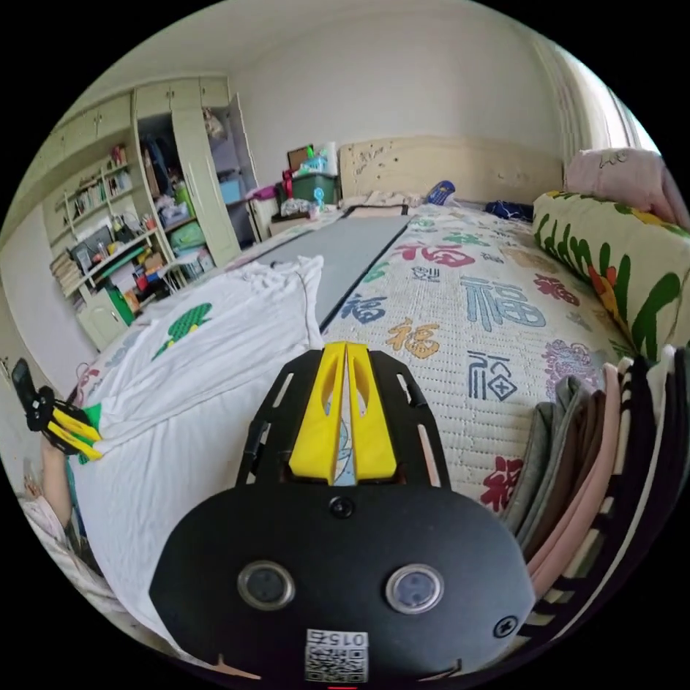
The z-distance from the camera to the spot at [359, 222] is 1266 millimeters.
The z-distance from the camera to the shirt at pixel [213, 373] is 331 millimeters.
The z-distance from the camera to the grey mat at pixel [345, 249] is 777 millimeters.
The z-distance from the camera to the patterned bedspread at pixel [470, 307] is 388 millimeters.
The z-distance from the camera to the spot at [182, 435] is 243 millimeters.
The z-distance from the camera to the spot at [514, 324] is 331 millimeters.
